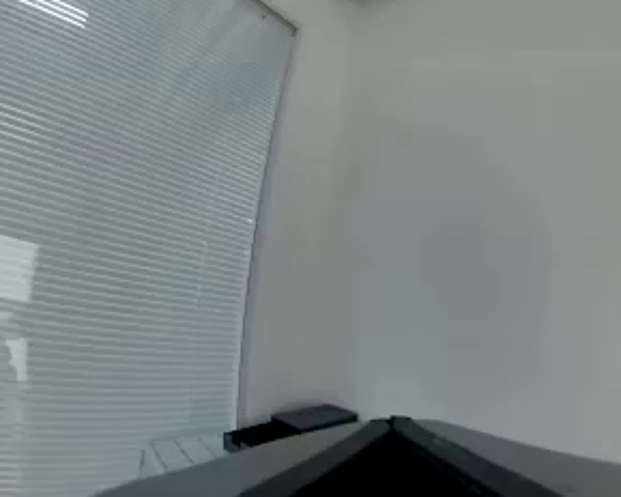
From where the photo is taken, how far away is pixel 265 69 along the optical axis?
1207 mm

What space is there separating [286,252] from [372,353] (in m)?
0.464

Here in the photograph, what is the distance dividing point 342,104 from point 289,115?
1.070ft

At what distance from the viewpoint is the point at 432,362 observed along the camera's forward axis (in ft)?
2.726

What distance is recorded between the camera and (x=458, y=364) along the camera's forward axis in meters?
0.773

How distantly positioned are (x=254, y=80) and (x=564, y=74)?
1049 millimetres

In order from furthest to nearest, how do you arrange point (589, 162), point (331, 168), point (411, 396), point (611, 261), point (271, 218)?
1. point (331, 168)
2. point (271, 218)
3. point (411, 396)
4. point (589, 162)
5. point (611, 261)

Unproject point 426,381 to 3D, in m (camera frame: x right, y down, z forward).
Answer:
(0.318, 0.380, 0.829)

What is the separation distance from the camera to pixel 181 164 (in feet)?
3.251

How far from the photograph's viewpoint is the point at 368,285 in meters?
1.069

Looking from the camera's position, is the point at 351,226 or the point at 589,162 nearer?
the point at 589,162

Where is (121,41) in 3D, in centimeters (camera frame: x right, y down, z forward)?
(-59.3, -61.7, 86.9)

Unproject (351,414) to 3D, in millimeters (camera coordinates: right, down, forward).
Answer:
(118, 542, 980)

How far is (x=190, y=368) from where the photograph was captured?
943 mm

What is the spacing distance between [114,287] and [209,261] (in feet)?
0.940

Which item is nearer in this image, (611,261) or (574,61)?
(611,261)

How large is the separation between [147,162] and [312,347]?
0.829 m

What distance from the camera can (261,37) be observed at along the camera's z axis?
1.201 m

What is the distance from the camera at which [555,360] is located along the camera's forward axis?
1.941 ft

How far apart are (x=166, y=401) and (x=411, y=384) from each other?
715mm

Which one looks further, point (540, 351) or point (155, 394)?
point (155, 394)

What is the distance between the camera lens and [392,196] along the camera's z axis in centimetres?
108.2

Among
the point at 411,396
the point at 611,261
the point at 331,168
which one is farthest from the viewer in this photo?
the point at 331,168
